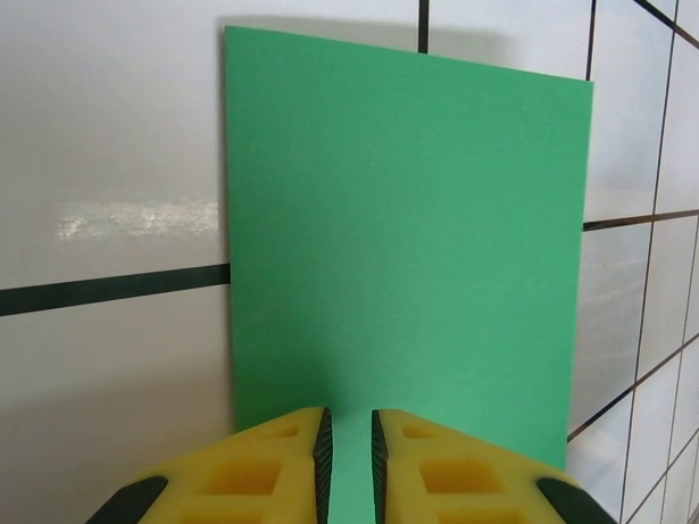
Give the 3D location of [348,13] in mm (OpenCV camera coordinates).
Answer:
(0, -55, 100)

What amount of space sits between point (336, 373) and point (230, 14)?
7.6 cm

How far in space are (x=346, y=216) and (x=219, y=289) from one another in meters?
0.031

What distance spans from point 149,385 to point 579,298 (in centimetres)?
18.3

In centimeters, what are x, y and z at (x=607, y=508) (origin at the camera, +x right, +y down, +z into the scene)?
(15.3, 14.6, 26.4)

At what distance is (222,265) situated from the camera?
88 mm

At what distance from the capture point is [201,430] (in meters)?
0.089

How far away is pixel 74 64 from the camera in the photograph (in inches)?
2.67

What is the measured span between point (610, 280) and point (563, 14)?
0.127 meters

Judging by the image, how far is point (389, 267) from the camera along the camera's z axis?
0.345 ft

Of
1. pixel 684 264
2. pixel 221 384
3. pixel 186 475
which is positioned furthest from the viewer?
pixel 684 264

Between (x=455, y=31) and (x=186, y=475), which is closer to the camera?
(x=186, y=475)

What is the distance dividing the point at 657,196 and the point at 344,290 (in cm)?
23.6

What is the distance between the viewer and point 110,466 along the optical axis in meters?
0.078

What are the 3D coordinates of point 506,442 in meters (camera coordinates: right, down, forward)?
(0.047, 0.054, 0.134)

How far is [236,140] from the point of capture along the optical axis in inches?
3.34

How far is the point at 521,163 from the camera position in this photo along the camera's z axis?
0.121 m

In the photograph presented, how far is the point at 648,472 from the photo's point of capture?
31.5cm

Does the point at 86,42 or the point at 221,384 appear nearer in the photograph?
the point at 86,42

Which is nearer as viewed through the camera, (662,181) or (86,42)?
(86,42)

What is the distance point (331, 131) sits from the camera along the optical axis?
9.4 centimetres

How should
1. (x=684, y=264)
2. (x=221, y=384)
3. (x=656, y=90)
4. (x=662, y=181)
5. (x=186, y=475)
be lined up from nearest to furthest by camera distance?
1. (x=186, y=475)
2. (x=221, y=384)
3. (x=656, y=90)
4. (x=662, y=181)
5. (x=684, y=264)
